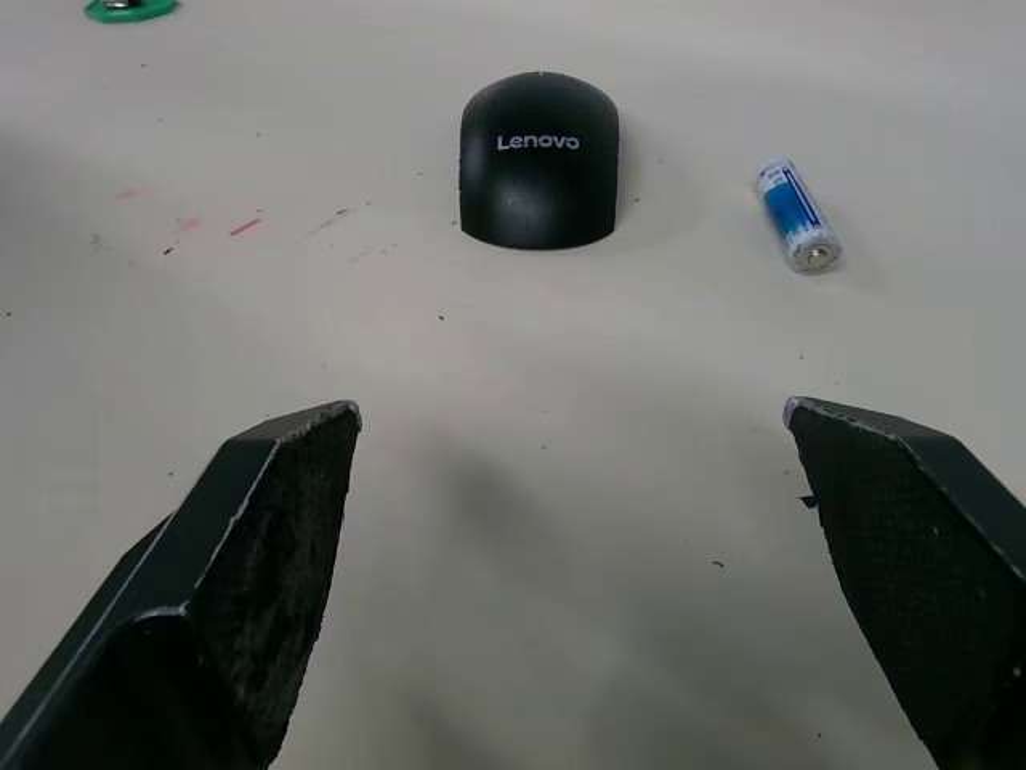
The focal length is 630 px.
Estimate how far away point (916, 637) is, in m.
0.069
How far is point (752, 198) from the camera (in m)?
0.220
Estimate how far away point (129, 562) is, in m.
0.059
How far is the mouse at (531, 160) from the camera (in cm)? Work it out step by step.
Physical size ≈ 5.2 cm
Opposite edges: (461, 158), (618, 164)
Apparent size = √((618 − 461)² + (164 − 158)²) = 157 px
Distance = focal length × physical size / apparent size = 630 × 5.2 / 157 = 20.9 cm
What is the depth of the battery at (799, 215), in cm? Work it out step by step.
Physical size ≈ 1.4 cm
Opposite edges: (776, 227), (818, 206)
Apparent size = √((818 − 776)² + (227 − 206)²) = 47 px
Distance = focal length × physical size / apparent size = 630 × 1.4 / 47 = 18.8 cm
